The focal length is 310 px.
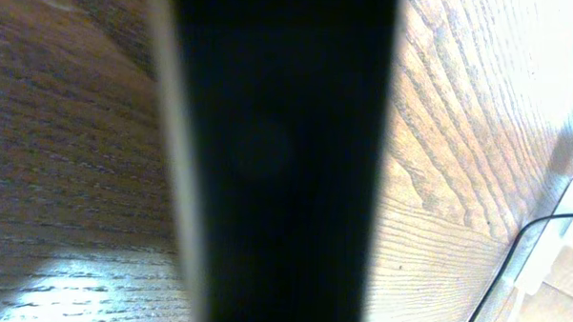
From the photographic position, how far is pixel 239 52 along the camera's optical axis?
0.251 ft

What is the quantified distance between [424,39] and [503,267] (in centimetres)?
41.7

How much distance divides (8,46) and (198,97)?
35 mm

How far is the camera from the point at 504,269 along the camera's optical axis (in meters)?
0.414

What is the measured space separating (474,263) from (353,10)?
1.045 ft

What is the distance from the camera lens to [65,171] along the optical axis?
6.6 centimetres

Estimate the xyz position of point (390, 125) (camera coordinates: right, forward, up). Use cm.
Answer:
(4.5, 13.4, 1.5)

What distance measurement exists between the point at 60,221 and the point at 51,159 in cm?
1.5

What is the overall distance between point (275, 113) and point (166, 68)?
0.106 ft

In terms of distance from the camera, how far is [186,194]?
8.2 cm

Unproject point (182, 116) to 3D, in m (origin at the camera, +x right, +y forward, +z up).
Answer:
(-0.025, 0.074, 0.011)

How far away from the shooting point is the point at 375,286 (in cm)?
18.1

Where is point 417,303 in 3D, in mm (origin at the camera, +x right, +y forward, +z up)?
(104, 244, -114)

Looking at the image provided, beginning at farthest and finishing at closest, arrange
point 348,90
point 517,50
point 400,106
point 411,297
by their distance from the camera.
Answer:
point 411,297, point 517,50, point 400,106, point 348,90

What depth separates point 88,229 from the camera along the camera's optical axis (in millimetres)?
73

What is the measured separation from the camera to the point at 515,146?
0.261 meters

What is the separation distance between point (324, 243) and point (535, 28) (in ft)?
0.650

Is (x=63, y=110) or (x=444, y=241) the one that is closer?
(x=63, y=110)

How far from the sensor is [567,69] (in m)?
0.275

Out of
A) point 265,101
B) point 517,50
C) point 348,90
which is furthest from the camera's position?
point 517,50

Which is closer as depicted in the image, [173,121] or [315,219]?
[173,121]

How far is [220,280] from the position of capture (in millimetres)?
100

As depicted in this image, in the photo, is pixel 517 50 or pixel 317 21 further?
pixel 517 50
